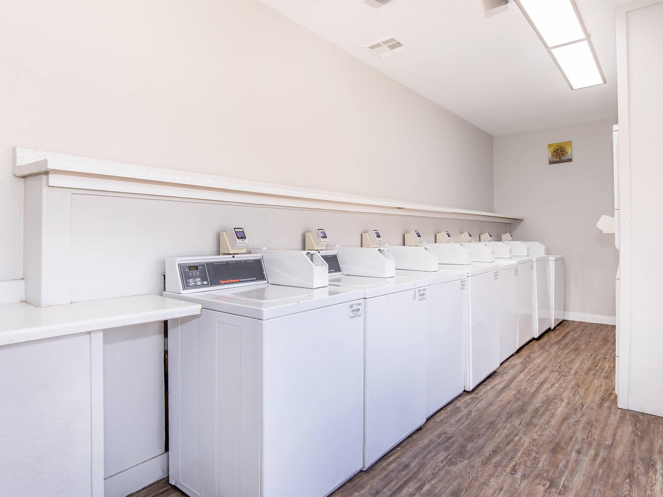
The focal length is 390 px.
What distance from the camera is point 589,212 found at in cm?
519

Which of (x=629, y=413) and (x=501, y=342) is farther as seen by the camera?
(x=501, y=342)

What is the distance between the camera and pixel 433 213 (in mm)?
4092

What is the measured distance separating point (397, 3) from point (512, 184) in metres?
4.00

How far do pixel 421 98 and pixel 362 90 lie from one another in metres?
1.07

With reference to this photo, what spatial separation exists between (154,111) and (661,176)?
3.02 metres

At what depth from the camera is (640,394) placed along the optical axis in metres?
2.60

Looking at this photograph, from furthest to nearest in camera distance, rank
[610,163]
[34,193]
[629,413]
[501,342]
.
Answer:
[610,163], [501,342], [629,413], [34,193]

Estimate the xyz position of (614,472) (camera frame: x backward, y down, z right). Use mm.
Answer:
(-1933, 1089, 1375)

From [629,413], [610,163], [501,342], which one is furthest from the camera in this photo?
[610,163]

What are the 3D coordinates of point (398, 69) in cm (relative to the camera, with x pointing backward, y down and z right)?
(-347, -158, 59)

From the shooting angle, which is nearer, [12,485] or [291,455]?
[12,485]

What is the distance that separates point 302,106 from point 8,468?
7.97 ft

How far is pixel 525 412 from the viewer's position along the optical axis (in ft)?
8.43

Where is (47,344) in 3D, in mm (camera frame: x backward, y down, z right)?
(-1183, 298, -879)

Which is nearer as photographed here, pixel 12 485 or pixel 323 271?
pixel 12 485

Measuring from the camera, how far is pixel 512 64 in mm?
3424

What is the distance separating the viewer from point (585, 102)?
4409 millimetres

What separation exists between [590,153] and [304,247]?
4.47m

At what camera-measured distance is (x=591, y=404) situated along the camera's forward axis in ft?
8.86

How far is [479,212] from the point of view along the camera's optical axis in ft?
15.2

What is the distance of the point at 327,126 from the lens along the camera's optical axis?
2948mm

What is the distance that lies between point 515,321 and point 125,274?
3.31 meters
